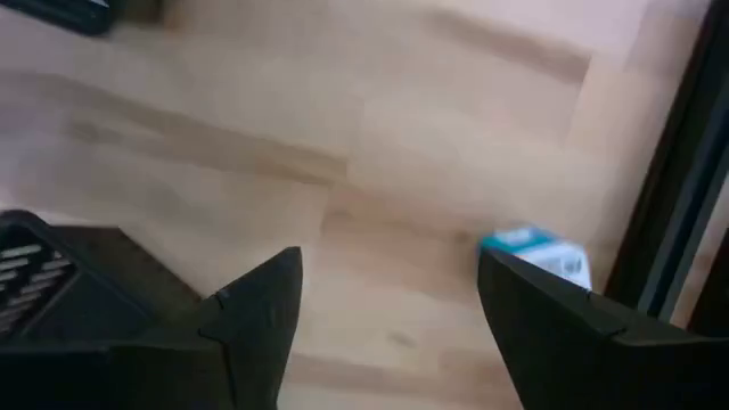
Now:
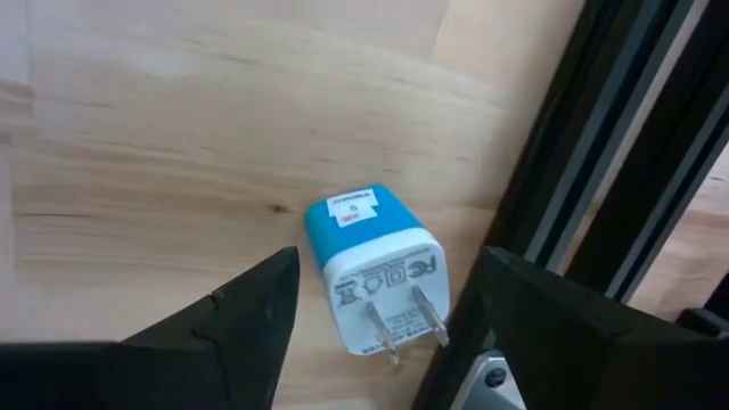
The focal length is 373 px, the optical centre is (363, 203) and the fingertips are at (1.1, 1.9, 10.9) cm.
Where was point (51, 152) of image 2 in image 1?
[349, 191]
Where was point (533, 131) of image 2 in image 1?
[642, 192]
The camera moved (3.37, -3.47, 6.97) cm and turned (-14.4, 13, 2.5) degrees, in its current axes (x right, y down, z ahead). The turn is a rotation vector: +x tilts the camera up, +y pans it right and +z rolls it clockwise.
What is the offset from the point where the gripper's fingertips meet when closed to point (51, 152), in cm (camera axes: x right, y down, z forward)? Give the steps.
Match in image 1: (349, 191)
Lens distortion: small
Without the rotation = (349, 191) rotated by (14.4, -13, -2.5) degrees = (256, 94)
Shift in x = 256 - 51 = 205 px
Pixels from centre = 256 - 363 = -107 px
Depth = (focal length * move right - pixels from centre * move ahead) / shift = (373 * 3.37 - (-107) * 6.97) / 205 = (1257.01 - (-745.79)) / 205 = 2002.8 / 205 = 9.8 cm
Right of the camera = (x - centre x) * depth / focal length = (51 - 363) * 9.8 / 373 = -8.2 cm
Down from the camera = (y - centre y) * depth / focal length = (152 - 203) * 9.8 / 373 = -1.3 cm
Offset = (right, down, depth) - fingertips = (-8.2, -1.3, 9.8) - (1.1, 1.9, 10.9) = (-9.3, -3.2, -1.1) cm
Between the fingers? no
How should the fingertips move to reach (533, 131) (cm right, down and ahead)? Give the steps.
Match in image 1: (642, 192)
Lens distortion: small
Without the rotation = (642, 192) rotated by (14.4, -13, -2.5) degrees = (533, 93)
Shift in y = 93 - 131 = -38 px
Pixels from centre = 93 - 203 = -110 px
Depth = (focal length * move down - pixels from centre * move ahead) / shift = (373 * (-3.47) - (-110) * 6.97) / (-38) = (-1294.31 - (-766.7)) / (-38) = -527.61 / (-38) = 13.9 cm
Right of the camera = (x - centre x) * depth / focal length = (533 - 363) * 13.9 / 373 = 6.3 cm
Down from the camera = (y - centre y) * depth / focal length = (131 - 203) * 13.9 / 373 = -2.7 cm
Offset = (right, down, depth) - fingertips = (6.3, -2.7, 13.9) - (1.1, 1.9, 10.9) = (5.2, -4.6, 3.0) cm
Between the fingers? no
